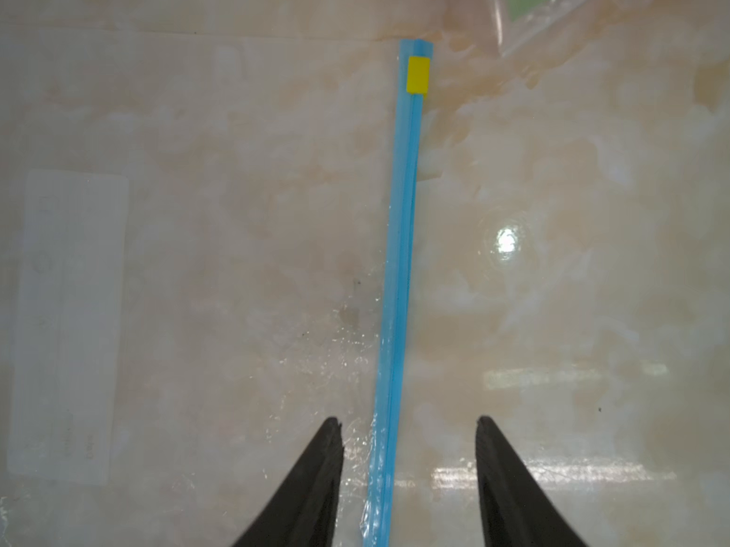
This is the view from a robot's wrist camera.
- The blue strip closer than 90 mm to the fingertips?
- no
